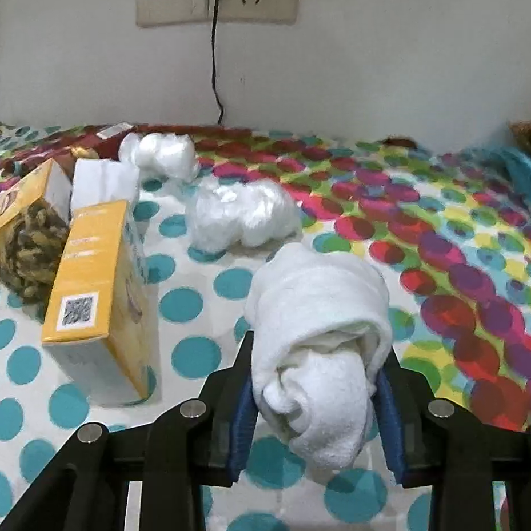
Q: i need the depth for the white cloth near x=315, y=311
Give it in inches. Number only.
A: 4
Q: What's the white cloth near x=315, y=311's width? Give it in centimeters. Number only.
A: 4
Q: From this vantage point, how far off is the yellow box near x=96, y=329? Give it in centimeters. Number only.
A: 10
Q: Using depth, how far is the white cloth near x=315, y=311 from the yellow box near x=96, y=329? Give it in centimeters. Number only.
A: 8
